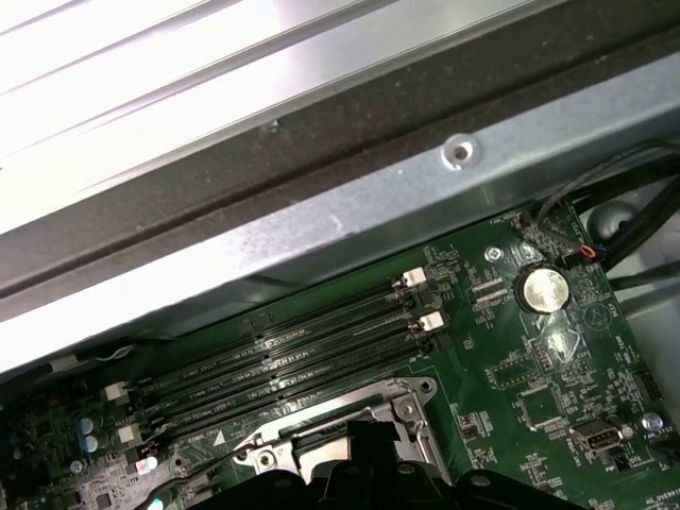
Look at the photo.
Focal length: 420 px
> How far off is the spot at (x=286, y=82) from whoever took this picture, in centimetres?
24.1cm.
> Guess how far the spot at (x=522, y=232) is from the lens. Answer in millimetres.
The depth is 198mm.
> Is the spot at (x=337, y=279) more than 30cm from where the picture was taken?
No
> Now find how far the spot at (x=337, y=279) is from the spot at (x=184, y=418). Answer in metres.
0.101m
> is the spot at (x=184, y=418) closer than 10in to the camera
Yes
